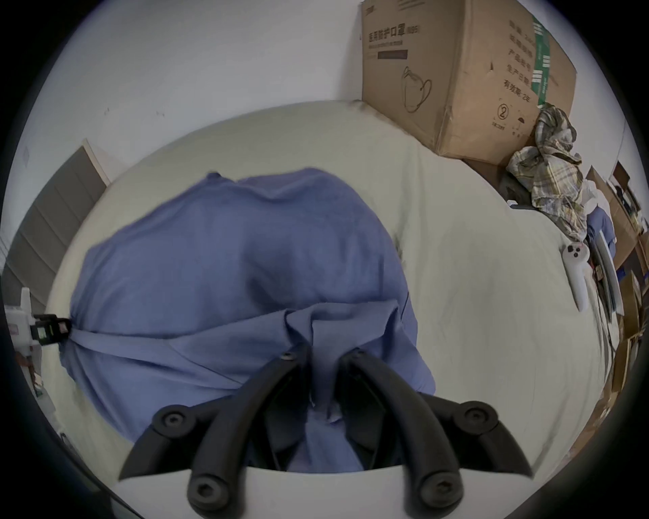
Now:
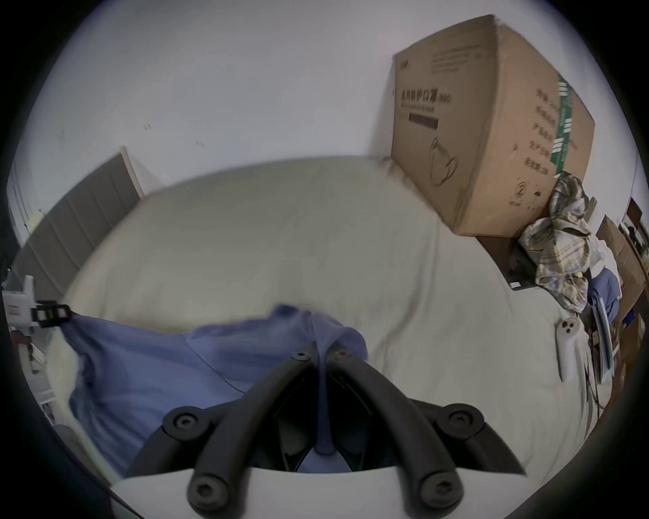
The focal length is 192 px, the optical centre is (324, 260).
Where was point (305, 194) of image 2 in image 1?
[270, 132]
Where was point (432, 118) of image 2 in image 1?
[401, 50]
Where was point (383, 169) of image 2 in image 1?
[354, 107]
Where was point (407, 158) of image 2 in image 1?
[379, 95]
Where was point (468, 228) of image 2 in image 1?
[451, 148]
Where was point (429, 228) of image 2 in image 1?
[409, 149]
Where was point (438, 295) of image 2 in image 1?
[430, 204]
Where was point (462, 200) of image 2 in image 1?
[441, 118]
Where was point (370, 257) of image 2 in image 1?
[345, 171]
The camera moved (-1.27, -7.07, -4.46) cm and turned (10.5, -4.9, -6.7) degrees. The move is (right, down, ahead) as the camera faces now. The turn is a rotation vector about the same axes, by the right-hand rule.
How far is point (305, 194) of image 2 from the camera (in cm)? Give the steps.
Same point in image 1: (270, 132)
Lens distortion: too large to triangulate
Estimated depth ~ 50.9 cm
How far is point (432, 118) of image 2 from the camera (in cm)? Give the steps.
Same point in image 1: (401, 50)
Lens distortion: too large to triangulate
Estimated depth ~ 38.1 cm
